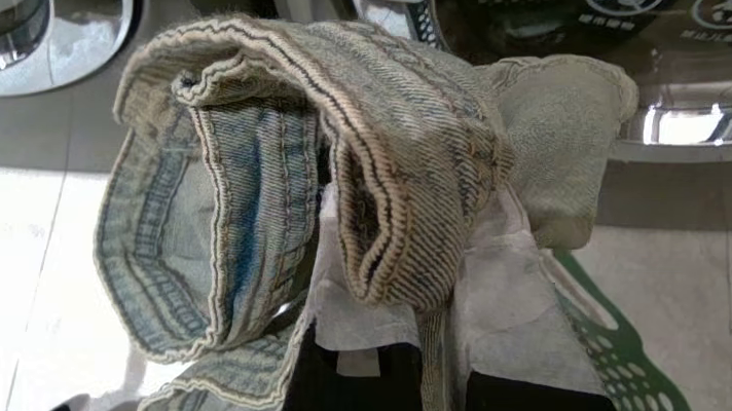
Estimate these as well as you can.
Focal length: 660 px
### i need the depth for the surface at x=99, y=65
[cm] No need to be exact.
66

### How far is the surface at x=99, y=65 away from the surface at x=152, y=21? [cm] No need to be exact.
10

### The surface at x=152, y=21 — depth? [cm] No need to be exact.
59

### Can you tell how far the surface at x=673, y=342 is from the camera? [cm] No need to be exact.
93

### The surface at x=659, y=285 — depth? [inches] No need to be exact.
37

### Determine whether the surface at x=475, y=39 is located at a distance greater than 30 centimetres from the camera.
Yep.

